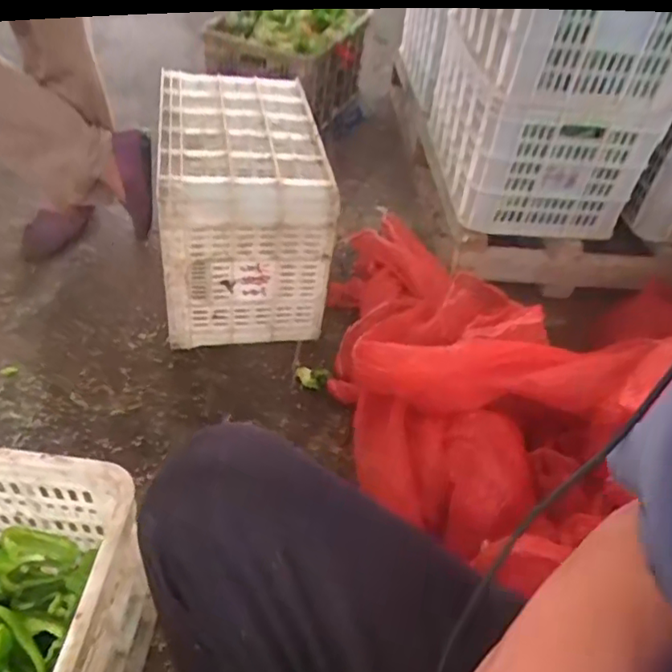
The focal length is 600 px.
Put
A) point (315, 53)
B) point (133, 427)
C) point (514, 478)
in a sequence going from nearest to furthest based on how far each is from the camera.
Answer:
point (514, 478) < point (133, 427) < point (315, 53)

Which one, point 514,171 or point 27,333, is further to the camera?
point 514,171

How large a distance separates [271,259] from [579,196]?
0.71 meters

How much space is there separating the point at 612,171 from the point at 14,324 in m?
1.25

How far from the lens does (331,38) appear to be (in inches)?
64.19

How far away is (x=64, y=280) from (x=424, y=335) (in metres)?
0.75

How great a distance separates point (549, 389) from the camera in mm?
875

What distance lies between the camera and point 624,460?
35.2 cm

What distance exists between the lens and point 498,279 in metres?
1.32

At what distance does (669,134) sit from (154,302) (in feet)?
3.74

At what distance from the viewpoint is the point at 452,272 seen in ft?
4.10

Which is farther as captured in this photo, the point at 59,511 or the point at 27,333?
the point at 27,333

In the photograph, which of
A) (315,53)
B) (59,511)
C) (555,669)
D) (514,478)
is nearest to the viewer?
(555,669)

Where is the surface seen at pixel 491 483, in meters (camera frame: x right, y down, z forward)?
(0.205, 0.194, 0.785)

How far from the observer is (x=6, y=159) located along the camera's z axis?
3.861 ft

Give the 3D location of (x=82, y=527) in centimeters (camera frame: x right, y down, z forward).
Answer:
(-29.8, 22.6, 70.1)

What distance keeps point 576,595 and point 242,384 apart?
79.9 cm

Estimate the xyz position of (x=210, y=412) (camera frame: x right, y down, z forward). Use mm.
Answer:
(-215, 131, 1020)

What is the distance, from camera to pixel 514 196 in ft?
4.14

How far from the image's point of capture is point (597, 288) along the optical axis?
1.36 metres

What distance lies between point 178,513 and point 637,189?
1.29 metres

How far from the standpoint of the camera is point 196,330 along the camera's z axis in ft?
3.55

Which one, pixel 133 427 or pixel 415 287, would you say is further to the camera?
pixel 415 287
